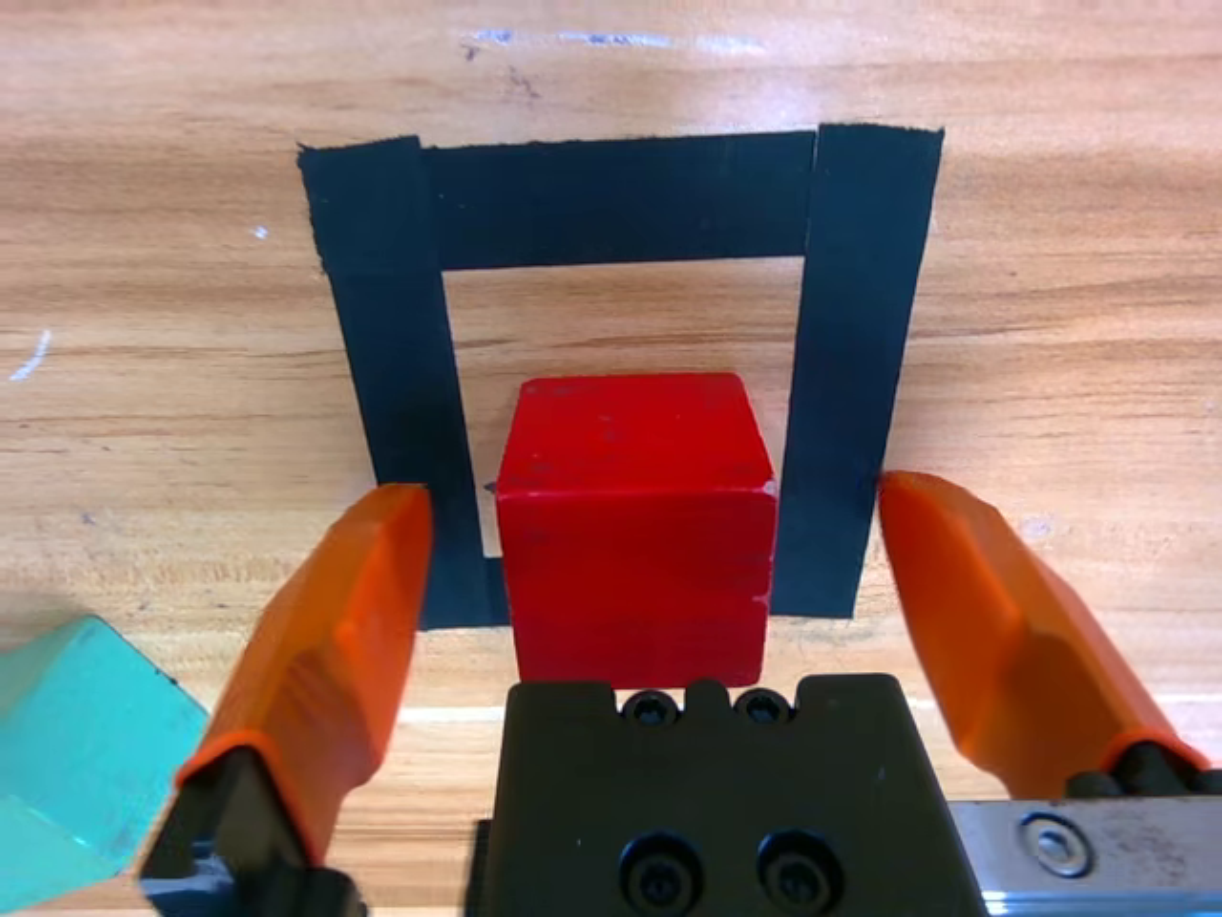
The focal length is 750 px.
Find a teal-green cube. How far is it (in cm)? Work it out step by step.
Location: (77, 772)
Endpoints: (104, 623), (104, 879)
Apparent size = 879 − 623 = 256 px
Actual size ≈ 5.4 cm
Distance from the camera = focal length × actual size ÷ apparent size = 750 × 5.4 ÷ 256 = 15.8 cm
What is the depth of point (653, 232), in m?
0.126
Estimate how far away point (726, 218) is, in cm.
12.5
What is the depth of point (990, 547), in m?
0.107
